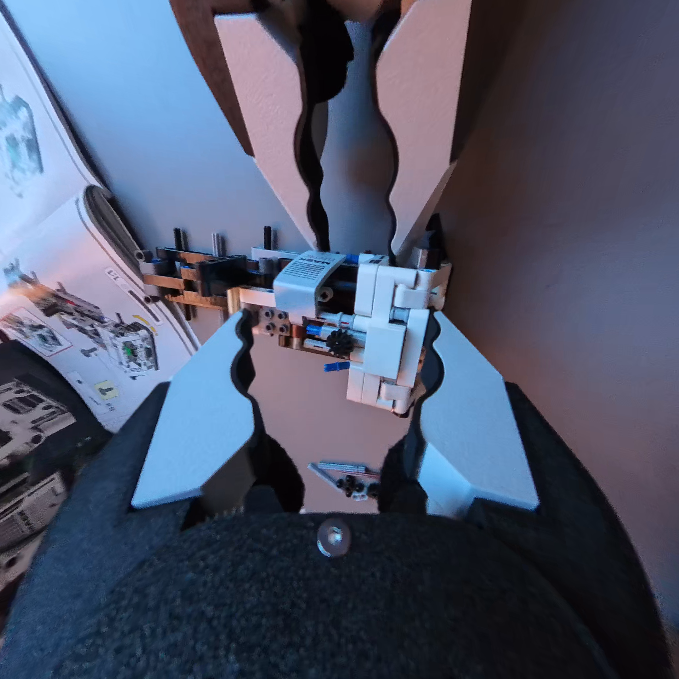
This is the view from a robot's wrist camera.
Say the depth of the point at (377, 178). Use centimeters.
16.3 cm.
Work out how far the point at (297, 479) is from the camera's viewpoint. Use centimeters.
26.5 cm.
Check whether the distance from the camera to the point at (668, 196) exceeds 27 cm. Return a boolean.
False
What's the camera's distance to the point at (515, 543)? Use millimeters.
52 mm.
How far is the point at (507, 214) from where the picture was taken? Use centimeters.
15.3 cm.
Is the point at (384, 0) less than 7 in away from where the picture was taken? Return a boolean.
True
